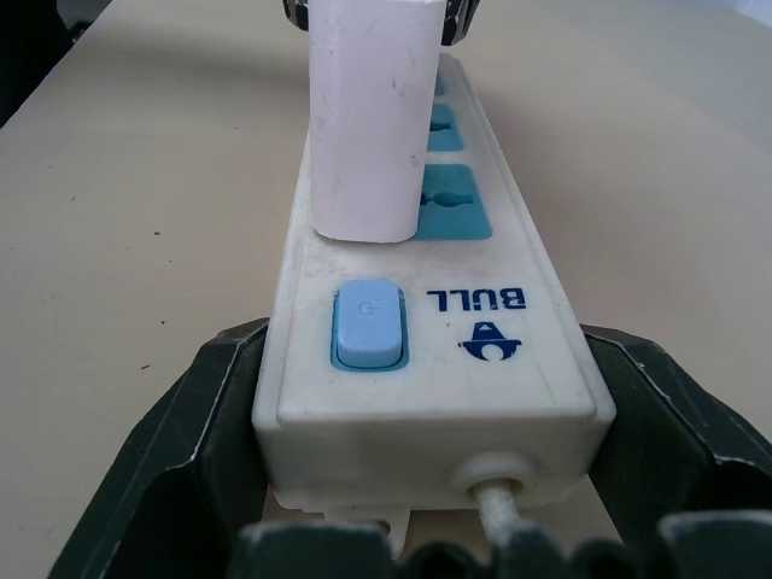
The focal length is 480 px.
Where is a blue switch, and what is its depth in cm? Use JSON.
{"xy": [366, 323], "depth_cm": 7.7}
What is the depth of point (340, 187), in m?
0.088
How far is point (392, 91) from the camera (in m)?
0.078
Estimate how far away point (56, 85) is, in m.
0.210
